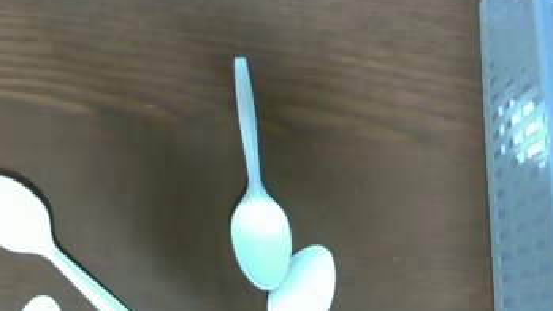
Question: Does the camera see pixel x=389, y=305 at a greater distance than pixel x=268, y=54? Write 1 for yes and 0 for no.
Answer: 0

Question: What is the true 3D distance from pixel x=268, y=54 to pixel x=511, y=43? I need it in mm. Roughly is fine.
Answer: approx. 157mm

Question: Work out how far pixel x=114, y=65 is from the camera's viewpoint. I need it in mm. Roughly is fine.
Answer: approx. 364mm

Question: What's the depth of pixel x=412, y=67 in this frame? I need it in mm. Roughly is fine.
Answer: approx. 396mm

Question: 200mm — is pixel x=511, y=43 closer than that to the camera? Write 1 for yes and 0 for no.
Answer: 0

Question: Estimate how far from the lens pixel x=333, y=143 is. I need it in mm. Roughly is fine.
Answer: approx. 365mm

Question: What's the depth to pixel x=37, y=65? I need it in mm. Roughly is fine.
Answer: approx. 356mm

